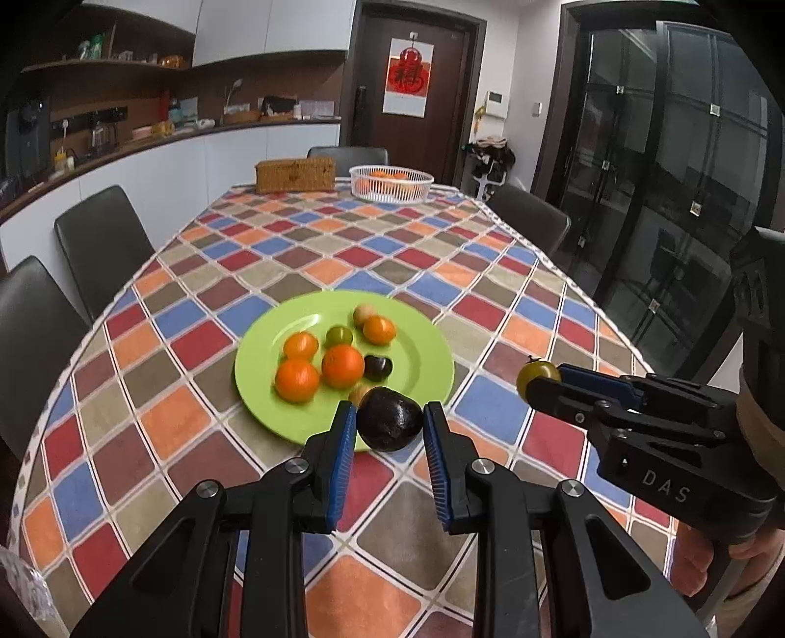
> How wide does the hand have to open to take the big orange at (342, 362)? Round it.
4cm
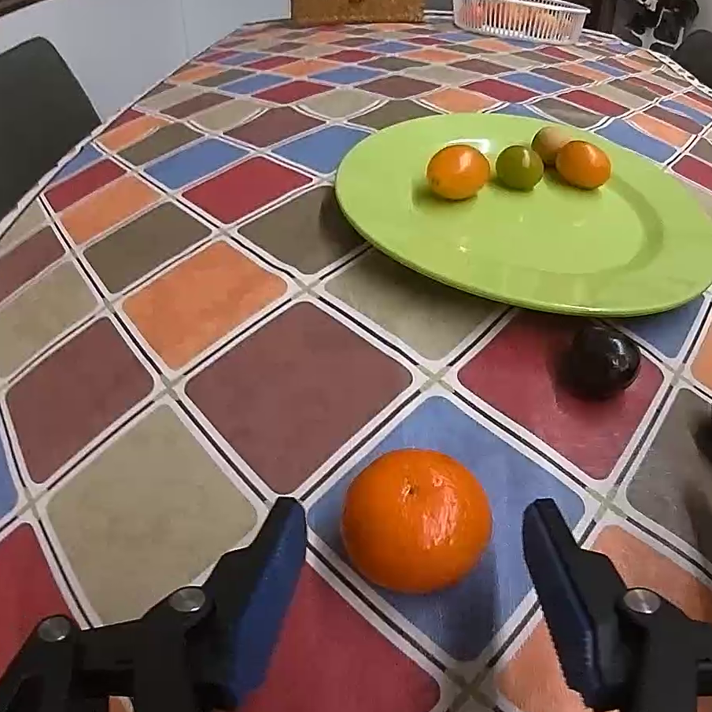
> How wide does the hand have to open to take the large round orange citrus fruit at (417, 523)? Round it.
4cm
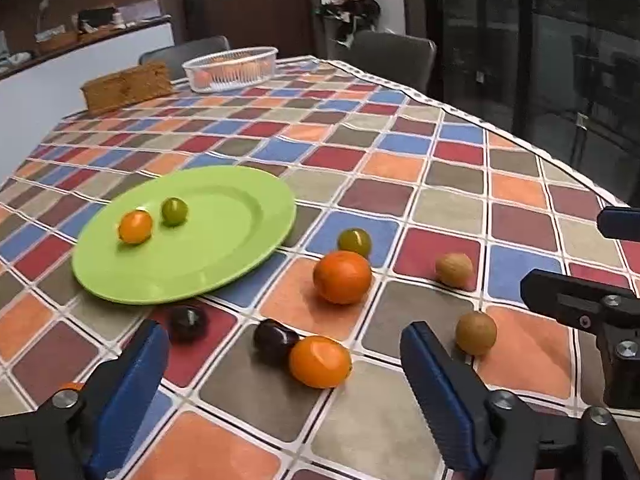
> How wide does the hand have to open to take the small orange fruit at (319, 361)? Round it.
4cm
